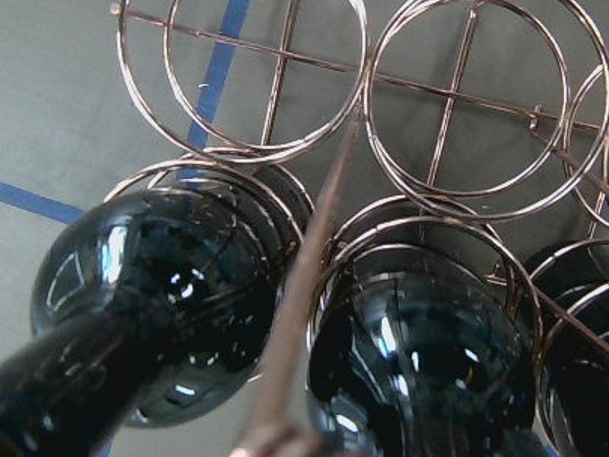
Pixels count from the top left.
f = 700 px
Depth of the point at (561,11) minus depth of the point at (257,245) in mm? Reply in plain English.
Measured from the camera, the point at (561,11) sits behind the point at (257,245) by 102 mm.
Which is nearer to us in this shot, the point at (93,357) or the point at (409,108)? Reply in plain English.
Of the point at (93,357) and the point at (409,108), the camera is closer to the point at (93,357).
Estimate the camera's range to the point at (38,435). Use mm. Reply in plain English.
From the lens, the point at (38,435) is about 117 mm away.
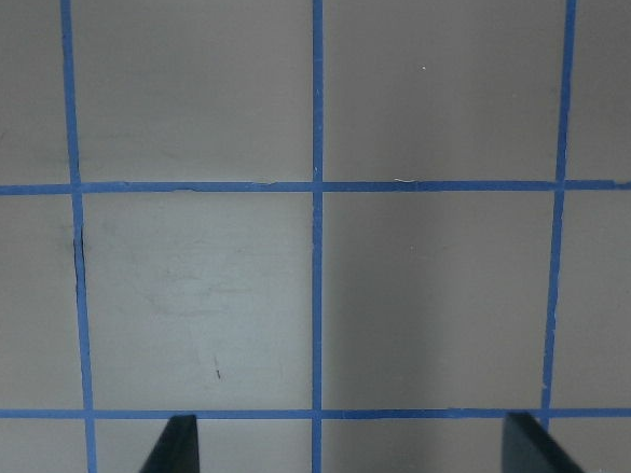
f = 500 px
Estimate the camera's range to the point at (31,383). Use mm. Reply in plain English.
From the lens, the point at (31,383) is about 516 mm away.
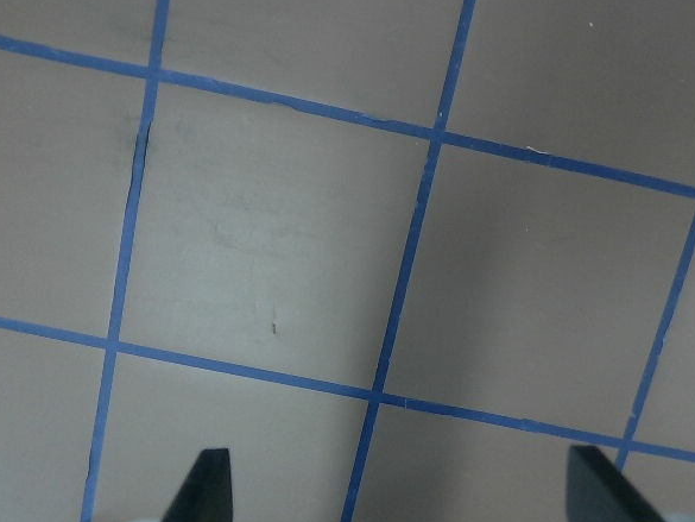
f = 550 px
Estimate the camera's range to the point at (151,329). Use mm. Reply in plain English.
From the lens, the point at (151,329) is about 490 mm away.
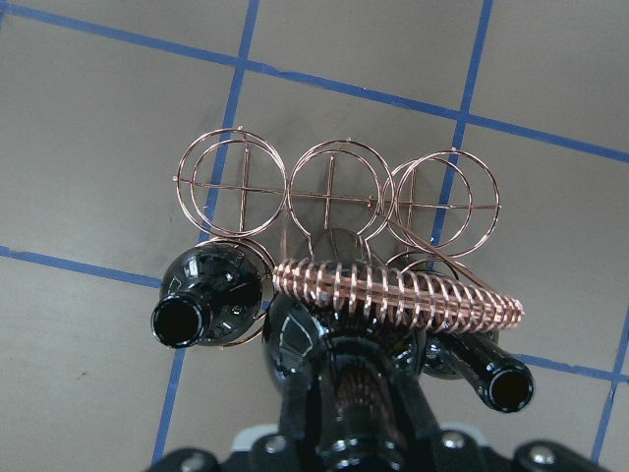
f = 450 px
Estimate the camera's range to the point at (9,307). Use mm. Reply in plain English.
From the lens, the point at (9,307) is about 462 mm away.
